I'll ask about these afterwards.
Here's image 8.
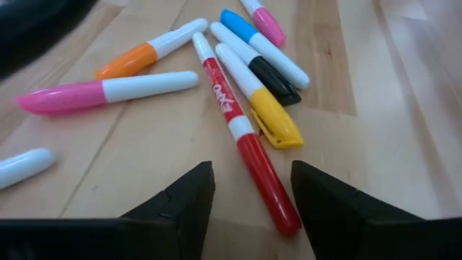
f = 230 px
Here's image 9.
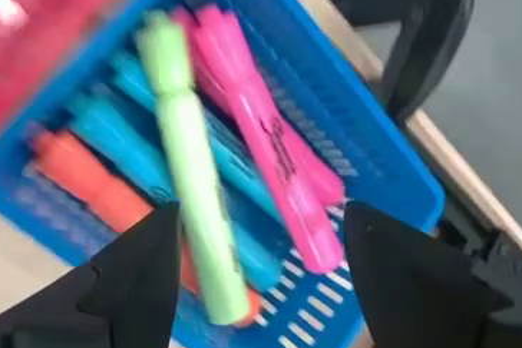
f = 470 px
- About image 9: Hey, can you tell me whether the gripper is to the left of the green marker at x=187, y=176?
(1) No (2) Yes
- 1
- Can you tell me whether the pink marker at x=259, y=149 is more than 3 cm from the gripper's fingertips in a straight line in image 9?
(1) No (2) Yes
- 2
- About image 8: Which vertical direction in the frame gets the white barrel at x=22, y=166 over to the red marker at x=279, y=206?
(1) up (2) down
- 2
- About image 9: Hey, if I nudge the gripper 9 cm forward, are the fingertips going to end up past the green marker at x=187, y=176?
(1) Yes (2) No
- 1
